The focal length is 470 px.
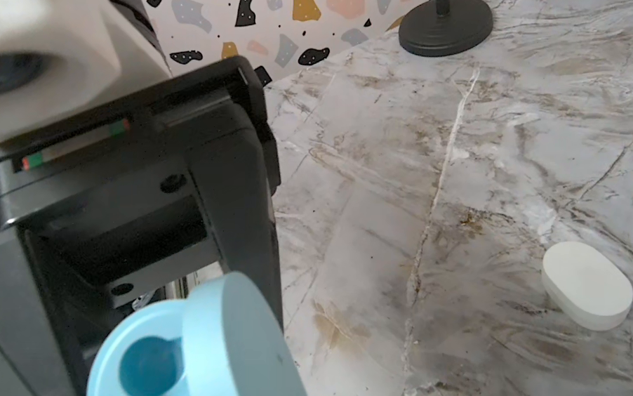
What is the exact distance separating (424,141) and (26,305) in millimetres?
420

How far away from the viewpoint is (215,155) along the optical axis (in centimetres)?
13.1

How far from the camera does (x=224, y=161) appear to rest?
132mm

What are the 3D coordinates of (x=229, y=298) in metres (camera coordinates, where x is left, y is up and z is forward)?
(0.018, -0.019, 0.093)

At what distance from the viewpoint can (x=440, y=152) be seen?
0.471 meters

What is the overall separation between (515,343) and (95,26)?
329 millimetres

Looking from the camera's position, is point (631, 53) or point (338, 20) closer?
point (631, 53)

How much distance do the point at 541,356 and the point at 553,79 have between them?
293 mm

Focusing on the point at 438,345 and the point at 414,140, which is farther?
the point at 414,140

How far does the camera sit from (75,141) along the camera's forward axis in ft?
0.418

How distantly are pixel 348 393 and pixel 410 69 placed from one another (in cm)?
37.7

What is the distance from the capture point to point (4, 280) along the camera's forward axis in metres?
0.117

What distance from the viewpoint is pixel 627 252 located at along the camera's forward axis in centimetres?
35.4

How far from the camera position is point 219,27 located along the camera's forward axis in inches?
25.52

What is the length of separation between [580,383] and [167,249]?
0.902 ft

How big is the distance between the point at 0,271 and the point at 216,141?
0.063 metres

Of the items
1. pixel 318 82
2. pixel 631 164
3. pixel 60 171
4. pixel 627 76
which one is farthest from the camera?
pixel 318 82

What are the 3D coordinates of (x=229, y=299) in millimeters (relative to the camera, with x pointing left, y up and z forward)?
(18, -19, 93)

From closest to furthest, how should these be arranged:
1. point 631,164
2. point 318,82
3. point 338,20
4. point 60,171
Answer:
1. point 60,171
2. point 631,164
3. point 318,82
4. point 338,20

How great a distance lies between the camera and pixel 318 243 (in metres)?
0.434

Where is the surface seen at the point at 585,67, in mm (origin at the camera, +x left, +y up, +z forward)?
(-278, 126, 498)

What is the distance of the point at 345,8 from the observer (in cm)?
68.7

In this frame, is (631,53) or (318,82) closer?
(631,53)
